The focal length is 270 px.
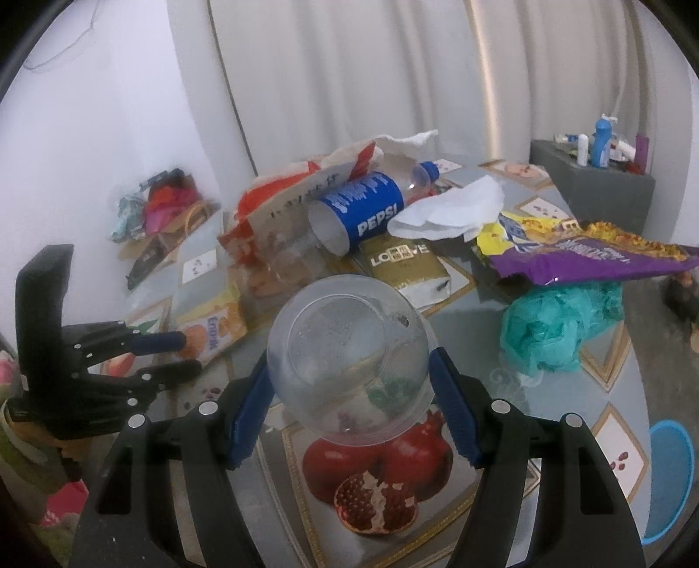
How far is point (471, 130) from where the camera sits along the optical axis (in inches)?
33.51

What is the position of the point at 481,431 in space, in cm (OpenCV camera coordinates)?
(3.4, 4.0, 6.2)

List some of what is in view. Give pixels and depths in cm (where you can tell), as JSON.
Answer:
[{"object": "cup", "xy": [350, 362]}, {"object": "bottle", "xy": [367, 209], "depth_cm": 23.4}]

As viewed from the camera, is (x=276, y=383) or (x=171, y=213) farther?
(x=171, y=213)

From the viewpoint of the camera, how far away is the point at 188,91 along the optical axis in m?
0.76

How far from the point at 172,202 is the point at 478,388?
4.422 ft

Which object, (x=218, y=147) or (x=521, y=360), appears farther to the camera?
(x=218, y=147)

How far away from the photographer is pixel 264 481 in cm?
11.9

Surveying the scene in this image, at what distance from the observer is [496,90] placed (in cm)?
67.7

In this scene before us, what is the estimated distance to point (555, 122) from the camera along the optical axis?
0.70 metres

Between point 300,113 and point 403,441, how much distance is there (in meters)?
1.28

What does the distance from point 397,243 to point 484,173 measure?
264mm

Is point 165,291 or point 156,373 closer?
point 156,373

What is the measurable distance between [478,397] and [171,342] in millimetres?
236

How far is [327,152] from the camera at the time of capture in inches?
44.43

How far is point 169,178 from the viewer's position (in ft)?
3.23

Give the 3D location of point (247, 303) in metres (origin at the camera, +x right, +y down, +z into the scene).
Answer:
(-0.107, 0.016, 0.242)

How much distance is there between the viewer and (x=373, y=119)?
97.5cm
